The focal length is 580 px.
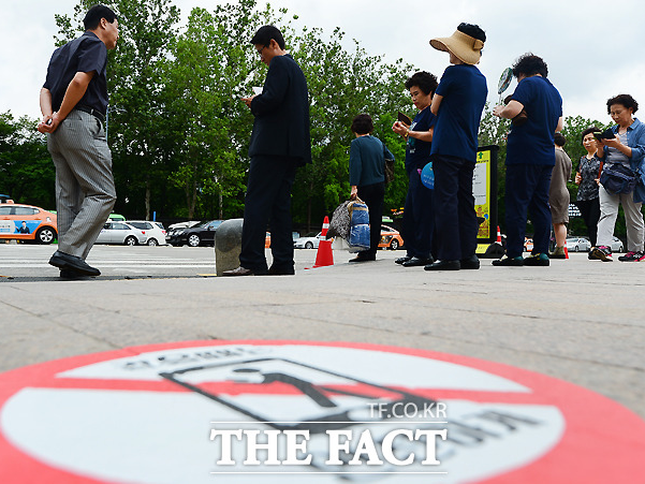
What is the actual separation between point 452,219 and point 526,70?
2297mm

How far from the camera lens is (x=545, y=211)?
6.26m

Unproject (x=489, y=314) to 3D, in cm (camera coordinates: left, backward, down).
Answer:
(-63, -219, 28)

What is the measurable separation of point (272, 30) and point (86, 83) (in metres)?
1.67

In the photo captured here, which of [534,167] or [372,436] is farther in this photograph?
[534,167]

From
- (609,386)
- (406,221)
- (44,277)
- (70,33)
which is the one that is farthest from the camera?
(70,33)

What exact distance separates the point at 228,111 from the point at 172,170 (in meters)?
7.93

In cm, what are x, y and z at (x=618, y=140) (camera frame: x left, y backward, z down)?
(-380, -740, -131)

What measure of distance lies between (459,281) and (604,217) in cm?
454

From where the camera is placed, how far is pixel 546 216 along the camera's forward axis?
6.26m

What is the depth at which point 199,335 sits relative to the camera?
171 cm

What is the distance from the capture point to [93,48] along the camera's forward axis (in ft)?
14.1

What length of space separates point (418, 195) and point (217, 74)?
2979cm

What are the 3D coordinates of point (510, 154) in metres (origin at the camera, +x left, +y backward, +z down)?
(-1.98, -6.09, -0.93)

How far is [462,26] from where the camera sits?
5440 mm

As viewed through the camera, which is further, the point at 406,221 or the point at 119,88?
the point at 119,88

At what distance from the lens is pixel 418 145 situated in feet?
22.2

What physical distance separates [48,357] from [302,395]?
714mm

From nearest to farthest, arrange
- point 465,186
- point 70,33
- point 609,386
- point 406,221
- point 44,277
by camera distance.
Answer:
point 609,386, point 44,277, point 465,186, point 406,221, point 70,33

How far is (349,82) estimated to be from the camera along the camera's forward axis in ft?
130

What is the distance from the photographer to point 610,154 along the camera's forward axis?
24.8ft

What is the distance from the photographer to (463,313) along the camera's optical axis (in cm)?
221

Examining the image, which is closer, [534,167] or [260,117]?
[260,117]
